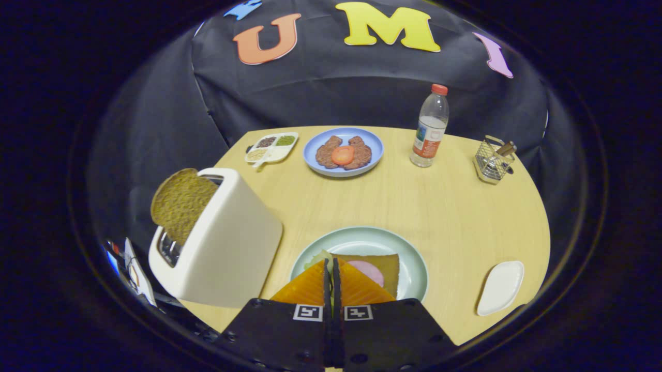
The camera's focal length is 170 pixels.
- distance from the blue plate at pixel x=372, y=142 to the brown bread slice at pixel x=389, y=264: 0.347 metres.
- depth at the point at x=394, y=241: 0.240 metres.
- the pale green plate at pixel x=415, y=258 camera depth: 0.213 metres.
